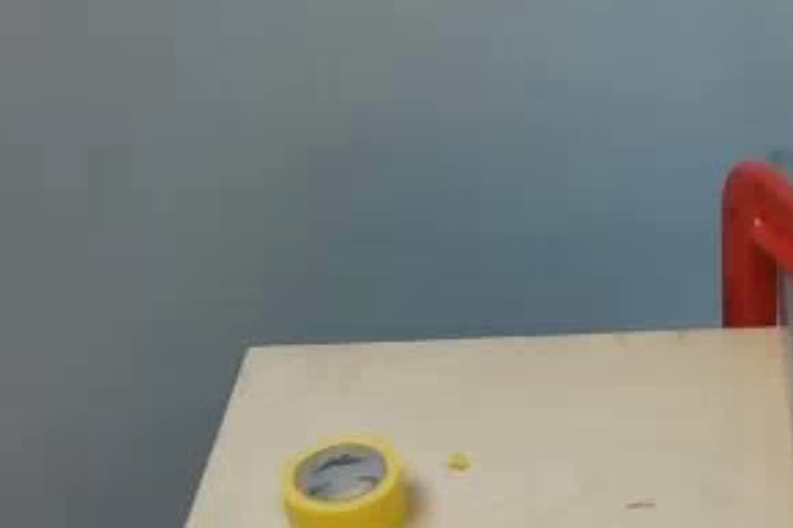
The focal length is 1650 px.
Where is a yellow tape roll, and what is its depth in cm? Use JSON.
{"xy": [343, 485], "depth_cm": 73.4}
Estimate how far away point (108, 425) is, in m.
1.15
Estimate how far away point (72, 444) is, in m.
1.16
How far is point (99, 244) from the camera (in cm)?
106.4
